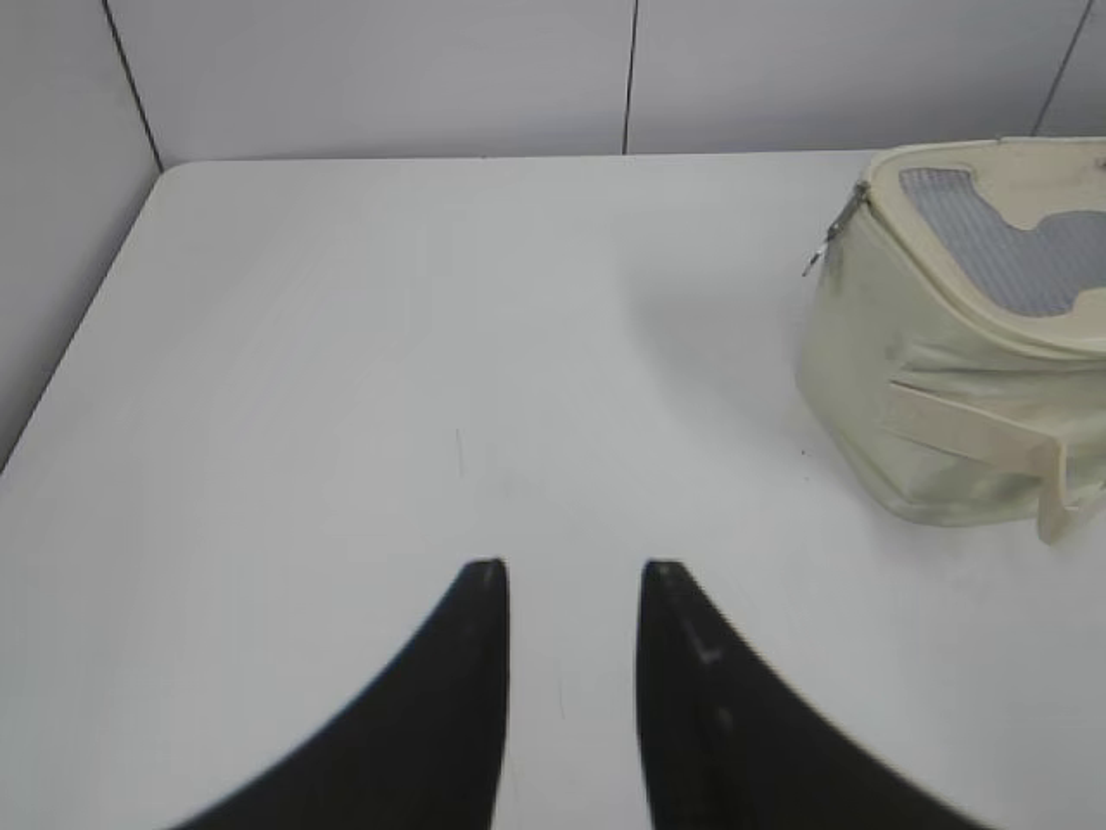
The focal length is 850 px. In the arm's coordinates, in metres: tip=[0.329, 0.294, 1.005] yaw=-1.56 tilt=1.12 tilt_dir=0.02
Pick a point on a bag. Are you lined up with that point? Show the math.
Bag: at (954, 358)
Where the gripper would land if it went straight down: below the image
Gap right in the image ≈ 0.167 m
Gap up in the image ≈ 0.208 m
Image right, in the arm's axes = (cos(yaw), sin(yaw)) = (cos(-1.56), sin(-1.56)) = (0.011, -1.000)
Image up, in the arm's axes = (-sin(yaw), cos(yaw)) = (1.000, 0.011)
Move = gap right * image right + gap up * image up = 0.167 * (0.011, -1.000) + 0.208 * (1.000, 0.011) = (0.210, -0.165) m
New position = tip + move = (0.329, 0.294) + (0.210, -0.165) = (0.539, 0.129) m
Distance to move = sqrt(0.210^2 + (-0.165)^2) = 0.267 m
Lined up (within 0.02 m)? 0.267 >= 0.02, so no
